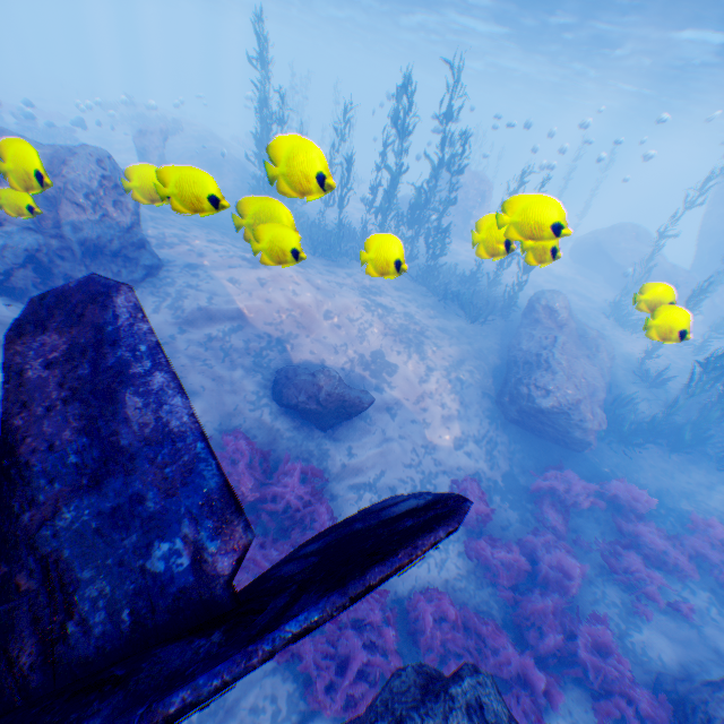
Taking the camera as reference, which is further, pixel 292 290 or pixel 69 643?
pixel 292 290

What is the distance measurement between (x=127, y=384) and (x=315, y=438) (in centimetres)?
745

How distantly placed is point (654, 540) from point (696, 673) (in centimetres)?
293

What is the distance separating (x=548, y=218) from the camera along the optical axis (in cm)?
378

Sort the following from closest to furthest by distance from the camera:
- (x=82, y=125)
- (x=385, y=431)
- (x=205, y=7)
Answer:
(x=385, y=431) → (x=82, y=125) → (x=205, y=7)

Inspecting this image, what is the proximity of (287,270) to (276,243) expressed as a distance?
30.1 feet

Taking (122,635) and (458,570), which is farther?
(458,570)

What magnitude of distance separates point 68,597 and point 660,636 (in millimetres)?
11080

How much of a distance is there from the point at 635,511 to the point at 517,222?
10.5m

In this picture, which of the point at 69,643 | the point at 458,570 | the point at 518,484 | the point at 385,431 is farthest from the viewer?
the point at 518,484

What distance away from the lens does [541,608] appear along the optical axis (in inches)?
310

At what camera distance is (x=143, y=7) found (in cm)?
7281

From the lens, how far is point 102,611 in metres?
2.06

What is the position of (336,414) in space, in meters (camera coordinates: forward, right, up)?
(9.27, -0.65, -1.35)

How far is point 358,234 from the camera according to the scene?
69.3ft

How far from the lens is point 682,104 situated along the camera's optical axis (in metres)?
31.5

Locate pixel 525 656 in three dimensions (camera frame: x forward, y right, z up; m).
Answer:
(6.74, 3.04, -5.49)

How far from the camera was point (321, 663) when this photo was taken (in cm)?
620

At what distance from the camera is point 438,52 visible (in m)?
38.2

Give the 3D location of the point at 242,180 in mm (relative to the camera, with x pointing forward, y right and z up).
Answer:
(20641, -6805, 10353)

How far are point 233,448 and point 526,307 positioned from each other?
12641mm

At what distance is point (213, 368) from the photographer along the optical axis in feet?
30.6

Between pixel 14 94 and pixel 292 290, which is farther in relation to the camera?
pixel 14 94
